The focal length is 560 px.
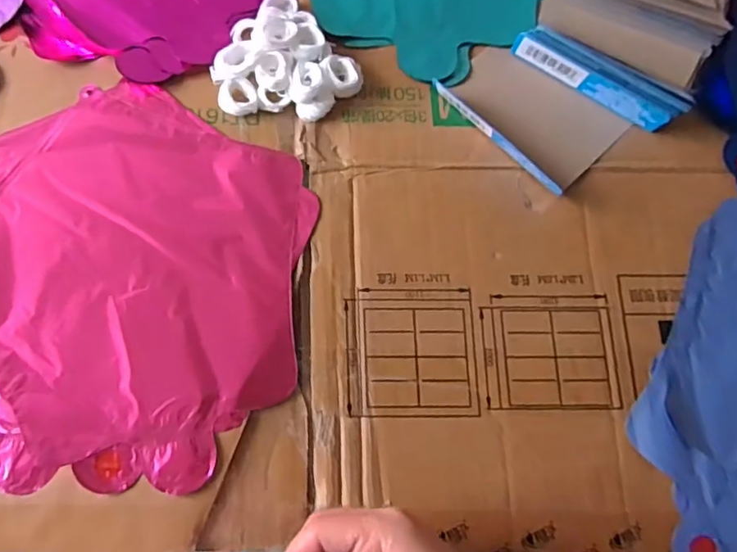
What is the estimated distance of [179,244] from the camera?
35.8cm

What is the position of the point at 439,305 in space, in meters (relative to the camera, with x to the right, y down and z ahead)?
(0.044, 0.019, 0.381)

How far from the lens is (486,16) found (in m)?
0.44

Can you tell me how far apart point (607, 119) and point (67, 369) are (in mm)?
411

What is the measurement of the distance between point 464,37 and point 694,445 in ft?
1.04

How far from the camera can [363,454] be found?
1.160 feet

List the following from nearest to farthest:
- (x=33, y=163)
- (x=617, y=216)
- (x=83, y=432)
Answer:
(x=83, y=432) < (x=33, y=163) < (x=617, y=216)

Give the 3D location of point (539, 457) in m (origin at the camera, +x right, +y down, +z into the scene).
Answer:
(0.102, 0.112, 0.372)

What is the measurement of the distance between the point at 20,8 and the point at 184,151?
17.7cm

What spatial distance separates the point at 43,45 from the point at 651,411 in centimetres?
48.6

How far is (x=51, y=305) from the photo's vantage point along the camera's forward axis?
336mm

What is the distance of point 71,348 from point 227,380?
10.1 cm

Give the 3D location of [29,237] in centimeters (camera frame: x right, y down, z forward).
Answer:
(-22.4, -2.5, 34.3)

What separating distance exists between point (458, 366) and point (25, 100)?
35.3cm

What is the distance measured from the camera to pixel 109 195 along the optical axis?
358mm

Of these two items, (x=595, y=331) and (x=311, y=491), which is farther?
(x=595, y=331)

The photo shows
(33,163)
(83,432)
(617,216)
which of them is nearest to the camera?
(83,432)

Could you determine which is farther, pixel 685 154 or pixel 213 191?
pixel 685 154

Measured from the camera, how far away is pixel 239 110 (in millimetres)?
385

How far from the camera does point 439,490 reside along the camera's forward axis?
1.173 feet

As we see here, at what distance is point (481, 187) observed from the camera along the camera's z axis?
404mm

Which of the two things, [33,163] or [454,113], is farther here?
[454,113]

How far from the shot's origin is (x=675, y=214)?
421 millimetres
